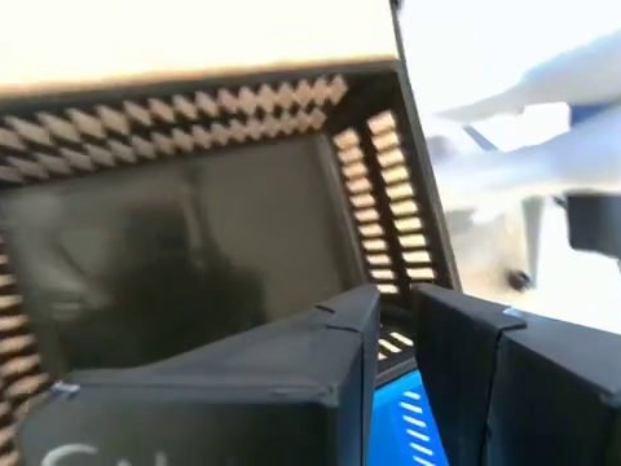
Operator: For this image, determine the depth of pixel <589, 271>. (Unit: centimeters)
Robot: The range from the camera to pixel <589, 271> is 142.7 centimeters.
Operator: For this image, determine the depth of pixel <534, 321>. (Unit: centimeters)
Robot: The range from the camera to pixel <534, 321> is 6.7 centimeters.
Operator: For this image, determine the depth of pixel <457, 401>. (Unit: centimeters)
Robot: The range from the camera to pixel <457, 401> is 7.1 centimeters.
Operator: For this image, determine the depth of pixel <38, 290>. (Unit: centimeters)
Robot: The range from the camera to pixel <38, 290> is 20.5 centimeters.
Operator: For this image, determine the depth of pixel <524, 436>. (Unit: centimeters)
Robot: The range from the camera to pixel <524, 436> is 4.9 centimeters.
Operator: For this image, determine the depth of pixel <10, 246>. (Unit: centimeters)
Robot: The range from the camera to pixel <10, 246> is 20.3 centimeters.
